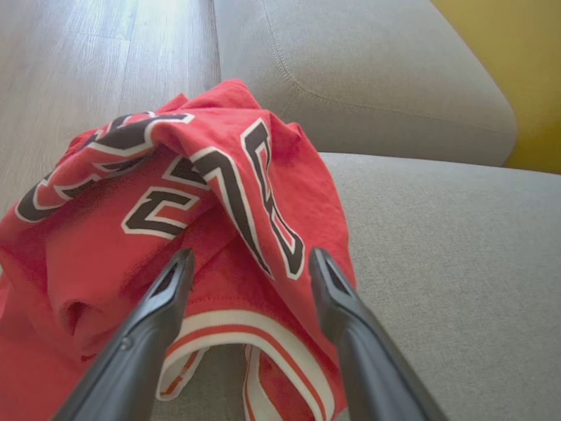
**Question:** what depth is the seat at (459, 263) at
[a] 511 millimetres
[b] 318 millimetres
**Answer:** [b] 318 millimetres

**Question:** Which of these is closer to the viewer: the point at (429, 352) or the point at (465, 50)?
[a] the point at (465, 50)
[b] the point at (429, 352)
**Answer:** [b] the point at (429, 352)

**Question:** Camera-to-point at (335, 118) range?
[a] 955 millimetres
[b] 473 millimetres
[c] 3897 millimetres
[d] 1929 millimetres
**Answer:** [b] 473 millimetres

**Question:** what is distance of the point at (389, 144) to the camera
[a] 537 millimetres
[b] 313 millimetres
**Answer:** [a] 537 millimetres

